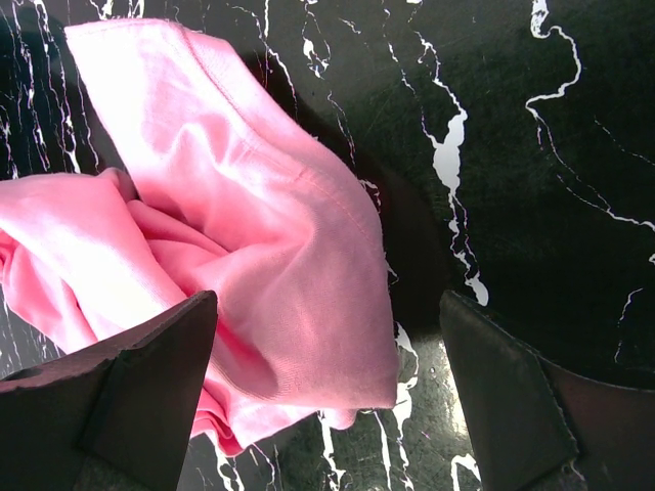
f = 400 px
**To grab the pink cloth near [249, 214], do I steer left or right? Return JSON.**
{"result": "left"}

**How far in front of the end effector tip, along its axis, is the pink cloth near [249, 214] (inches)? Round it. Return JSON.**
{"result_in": 2}

